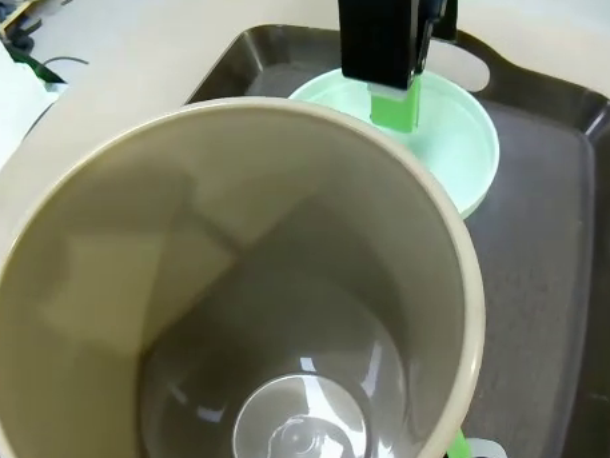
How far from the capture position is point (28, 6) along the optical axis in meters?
2.43

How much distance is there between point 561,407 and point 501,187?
134mm

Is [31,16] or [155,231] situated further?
[31,16]

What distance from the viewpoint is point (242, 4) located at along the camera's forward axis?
0.43 metres

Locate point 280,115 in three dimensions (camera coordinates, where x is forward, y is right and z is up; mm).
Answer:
(106, -5, 25)

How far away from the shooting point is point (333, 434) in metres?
0.15

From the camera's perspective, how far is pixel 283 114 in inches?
4.17

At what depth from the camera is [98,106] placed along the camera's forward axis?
369 mm

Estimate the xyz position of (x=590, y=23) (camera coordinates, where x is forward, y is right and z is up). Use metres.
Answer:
(1.817, 1.319, 0.948)

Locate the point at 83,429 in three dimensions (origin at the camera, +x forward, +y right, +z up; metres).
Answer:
(0.098, -0.051, -0.046)

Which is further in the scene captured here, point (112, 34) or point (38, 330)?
point (112, 34)

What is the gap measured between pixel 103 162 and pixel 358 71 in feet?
0.36

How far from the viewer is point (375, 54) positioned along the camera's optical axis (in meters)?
0.17

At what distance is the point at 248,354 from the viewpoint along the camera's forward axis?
15.8 cm

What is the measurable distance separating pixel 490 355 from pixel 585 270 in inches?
3.16

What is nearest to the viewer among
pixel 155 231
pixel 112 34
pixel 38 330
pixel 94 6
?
pixel 38 330

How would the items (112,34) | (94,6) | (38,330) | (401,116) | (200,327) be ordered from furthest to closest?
(94,6)
(112,34)
(401,116)
(200,327)
(38,330)

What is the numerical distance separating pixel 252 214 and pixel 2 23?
2829 millimetres

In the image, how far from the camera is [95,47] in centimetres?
202.2

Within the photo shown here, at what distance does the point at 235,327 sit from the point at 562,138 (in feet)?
0.87

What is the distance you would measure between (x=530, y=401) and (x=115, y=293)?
0.640ft

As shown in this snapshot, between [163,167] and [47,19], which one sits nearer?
[163,167]

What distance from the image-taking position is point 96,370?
11.2 centimetres
